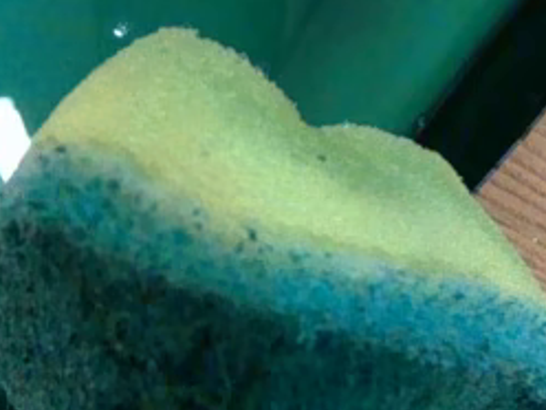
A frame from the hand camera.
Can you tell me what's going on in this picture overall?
A large, rough-textured, sponge-like object with a wavy top edge fills most of the view, pale yellow-green above and teal to nearly black below. Behind it is a smooth green surface, with a dark strip and a bit of brown wood grain at the right and a bright white patch at the left.
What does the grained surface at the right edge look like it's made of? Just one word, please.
Wood
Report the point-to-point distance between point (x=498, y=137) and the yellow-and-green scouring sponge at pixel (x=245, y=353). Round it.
5 in
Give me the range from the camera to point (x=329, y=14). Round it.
8 in
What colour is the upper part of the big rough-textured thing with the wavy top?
Pale yellow-green
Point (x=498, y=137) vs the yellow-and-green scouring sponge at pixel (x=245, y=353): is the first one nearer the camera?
nope
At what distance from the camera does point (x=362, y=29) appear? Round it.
8 in
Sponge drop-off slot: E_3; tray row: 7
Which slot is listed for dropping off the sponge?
The sponge drop-off slot is E_3.
